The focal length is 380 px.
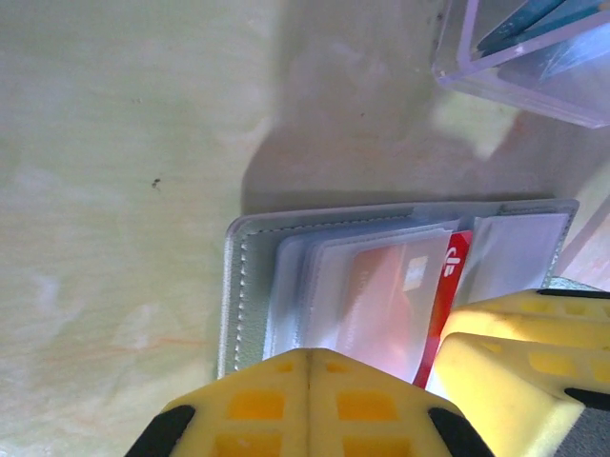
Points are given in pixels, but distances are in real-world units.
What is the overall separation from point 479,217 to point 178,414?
0.109 metres

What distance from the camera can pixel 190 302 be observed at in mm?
87

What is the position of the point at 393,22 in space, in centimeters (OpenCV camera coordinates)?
(2.1, -4.9, 8.8)

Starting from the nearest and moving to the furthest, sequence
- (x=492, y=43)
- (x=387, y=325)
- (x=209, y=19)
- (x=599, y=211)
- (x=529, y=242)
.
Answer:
1. (x=209, y=19)
2. (x=492, y=43)
3. (x=387, y=325)
4. (x=529, y=242)
5. (x=599, y=211)

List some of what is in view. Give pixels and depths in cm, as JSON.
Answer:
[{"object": "table", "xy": [96, 142], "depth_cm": 6.6}, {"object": "open card holder", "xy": [233, 286], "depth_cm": 8.7}]

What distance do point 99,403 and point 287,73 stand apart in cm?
8.5

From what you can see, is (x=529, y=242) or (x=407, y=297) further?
(x=529, y=242)

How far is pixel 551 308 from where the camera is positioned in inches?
4.94

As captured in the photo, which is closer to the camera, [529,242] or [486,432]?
[486,432]

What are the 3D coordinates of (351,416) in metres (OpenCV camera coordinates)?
(0.008, 0.033, 0.065)

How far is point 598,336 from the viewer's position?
11.2cm

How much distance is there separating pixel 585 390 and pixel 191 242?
9.6 cm

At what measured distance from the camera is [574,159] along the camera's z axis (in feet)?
0.516

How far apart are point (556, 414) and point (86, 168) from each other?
0.111 m

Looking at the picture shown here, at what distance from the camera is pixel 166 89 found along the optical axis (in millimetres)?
68

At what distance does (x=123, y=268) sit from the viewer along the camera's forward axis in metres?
0.076

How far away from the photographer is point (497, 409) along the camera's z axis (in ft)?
0.318

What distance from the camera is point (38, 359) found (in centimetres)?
7.4
